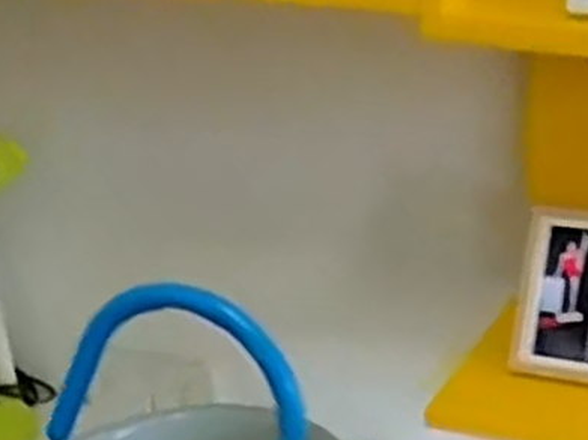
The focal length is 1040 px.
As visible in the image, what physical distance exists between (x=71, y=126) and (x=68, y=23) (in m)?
0.119

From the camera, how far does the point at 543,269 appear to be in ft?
2.765

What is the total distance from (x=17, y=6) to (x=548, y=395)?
0.646 metres

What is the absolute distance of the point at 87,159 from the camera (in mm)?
1176

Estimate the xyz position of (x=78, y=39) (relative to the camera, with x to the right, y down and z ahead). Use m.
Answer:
(-0.199, -0.172, 1.095)

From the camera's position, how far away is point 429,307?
1064mm

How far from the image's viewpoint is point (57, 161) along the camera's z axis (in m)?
1.190

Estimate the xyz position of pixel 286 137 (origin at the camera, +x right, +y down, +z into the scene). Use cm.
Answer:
(-0.4, -7.9, 104.0)

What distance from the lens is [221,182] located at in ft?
3.674

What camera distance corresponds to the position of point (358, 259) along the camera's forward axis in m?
1.085

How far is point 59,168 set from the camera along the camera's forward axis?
3.926 feet

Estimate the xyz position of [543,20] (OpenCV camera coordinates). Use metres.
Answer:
(0.164, -0.133, 0.680)

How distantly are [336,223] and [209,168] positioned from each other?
0.468 feet

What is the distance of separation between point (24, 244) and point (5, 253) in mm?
27

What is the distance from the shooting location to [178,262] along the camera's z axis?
120.2cm

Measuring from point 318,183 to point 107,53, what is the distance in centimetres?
23.7

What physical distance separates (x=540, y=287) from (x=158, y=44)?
0.444 metres

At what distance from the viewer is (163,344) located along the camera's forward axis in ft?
4.110
